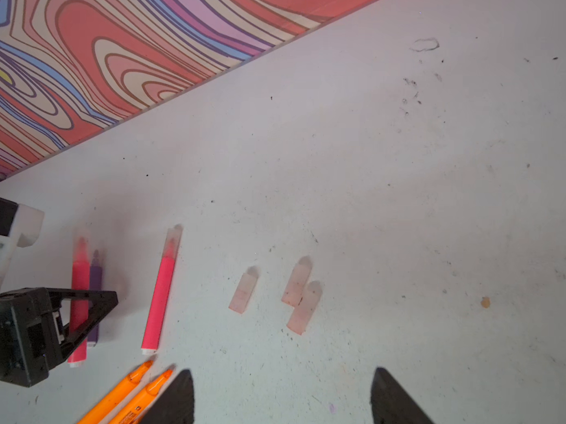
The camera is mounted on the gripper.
(1) With image rows numbered from the top starting at zero, is the row number of the purple pen at (96, 272) smaller than that of the orange pen at (132, 380)?
Solution: yes
(2) Starting at the middle of the photo, does the path to the purple pen at (96, 272) head away from or towards the left border?
Solution: towards
